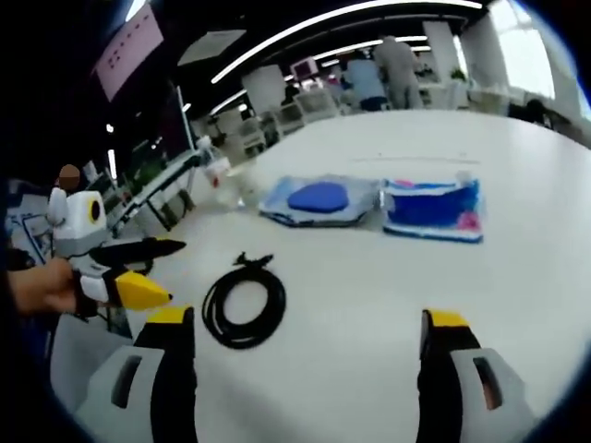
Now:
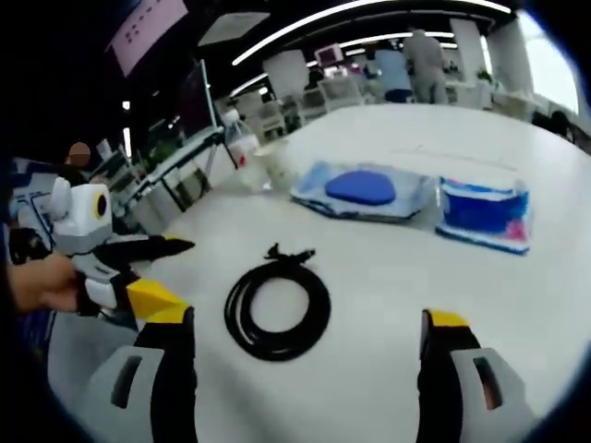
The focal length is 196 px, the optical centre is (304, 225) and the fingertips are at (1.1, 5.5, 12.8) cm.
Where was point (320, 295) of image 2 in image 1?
[277, 292]
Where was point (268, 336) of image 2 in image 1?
[235, 328]
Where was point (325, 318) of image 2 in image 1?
[280, 312]
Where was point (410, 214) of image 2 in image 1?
[357, 217]
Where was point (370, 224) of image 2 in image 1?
[325, 230]
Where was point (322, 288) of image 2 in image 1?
[279, 286]
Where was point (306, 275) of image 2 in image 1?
[267, 276]
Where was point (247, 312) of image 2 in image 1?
[220, 310]
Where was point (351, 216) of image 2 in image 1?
[308, 224]
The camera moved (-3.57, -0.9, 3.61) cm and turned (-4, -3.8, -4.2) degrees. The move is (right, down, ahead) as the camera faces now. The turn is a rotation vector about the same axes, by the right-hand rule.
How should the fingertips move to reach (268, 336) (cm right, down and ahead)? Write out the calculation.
In image 1: (235, 328)
Lens distortion: large, but it has little effect on this depth
With the camera's turn undone = (235, 328) rotated by (4, 3.8, 4.2) degrees = (245, 305)
Parallax in y = 305 − 336 = -31 px
Pixels from centre = 305 − 225 = 80 px
Depth = (focal length × move down − pixels from centre × move ahead) ÷ parallax = (196 × (-0.9) − 80 × 3.61) ÷ (-31) = (-176.4 − 288.8) ÷ (-31) = -465.2 ÷ (-31) = 15.0 cm
Right of the camera ≈ -3.2 cm
Down from the camera ≈ 9.7 cm
From the fingertips = (right, down, depth) − fingertips = (-3.2, 9.7, 15.0) − (1.1, 5.5, 12.8) = (-4.3, 4.2, 2.2) cm
If I closed now, would that point be between the fingertips? no
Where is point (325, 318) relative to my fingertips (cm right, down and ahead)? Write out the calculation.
In image 1: (280, 312)
Lens distortion: too large to triangulate
Depth by eye ≈ 15.7 cm
Right of the camera ≈ 1.8 cm
Down from the camera ≈ 8.2 cm
From the fingertips = (right, down, depth) − fingertips = (1.8, 8.2, 15.7) − (1.1, 5.5, 12.8) = (0.7, 2.7, 2.9) cm
If I closed now, would that point be between the fingertips? no
